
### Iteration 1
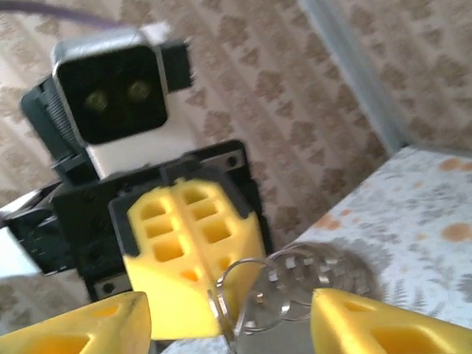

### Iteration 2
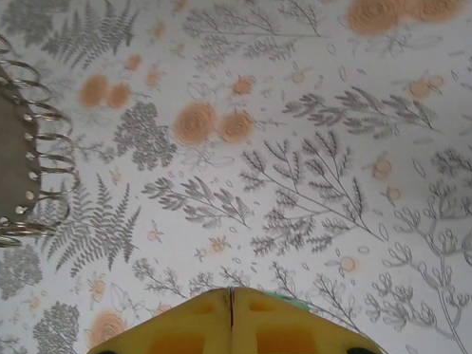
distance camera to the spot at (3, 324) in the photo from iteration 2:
36.0 centimetres

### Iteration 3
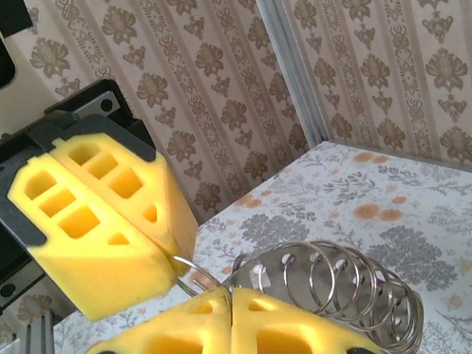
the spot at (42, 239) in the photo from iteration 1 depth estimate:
27.4 centimetres
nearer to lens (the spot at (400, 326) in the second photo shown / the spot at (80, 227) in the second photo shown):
the spot at (400, 326) in the second photo shown
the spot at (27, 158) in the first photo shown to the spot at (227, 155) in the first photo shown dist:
63.5 centimetres
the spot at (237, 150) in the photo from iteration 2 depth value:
30.3 centimetres
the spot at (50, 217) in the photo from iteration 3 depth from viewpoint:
11.4 centimetres
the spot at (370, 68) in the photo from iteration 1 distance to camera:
80.9 centimetres
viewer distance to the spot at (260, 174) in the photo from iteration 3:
92.0 centimetres
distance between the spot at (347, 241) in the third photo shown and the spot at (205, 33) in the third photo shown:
50.5 centimetres
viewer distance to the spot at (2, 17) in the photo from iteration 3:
12.4 centimetres
